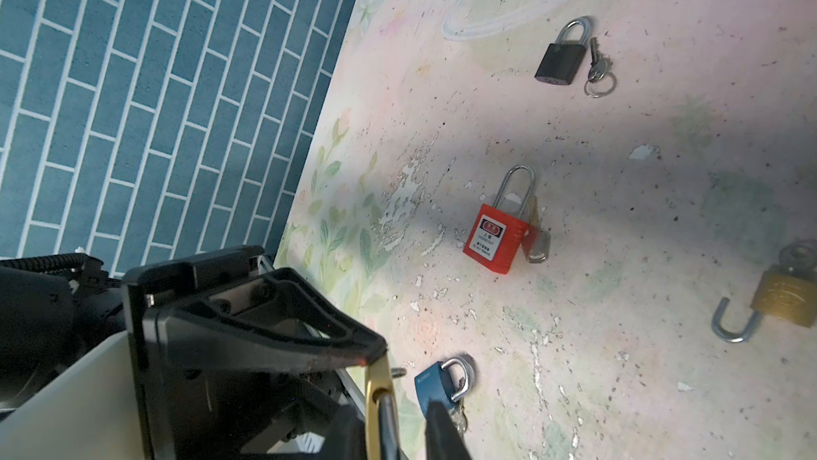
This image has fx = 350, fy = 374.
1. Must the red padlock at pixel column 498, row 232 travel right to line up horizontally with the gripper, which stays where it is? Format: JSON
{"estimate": false}
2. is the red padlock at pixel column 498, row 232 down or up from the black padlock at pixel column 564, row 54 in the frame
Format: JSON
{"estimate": "down"}
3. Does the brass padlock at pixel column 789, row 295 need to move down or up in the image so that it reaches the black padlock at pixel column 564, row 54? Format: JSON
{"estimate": "up"}
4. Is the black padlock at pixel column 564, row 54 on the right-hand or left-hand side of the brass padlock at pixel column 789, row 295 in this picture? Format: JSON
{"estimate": "left"}
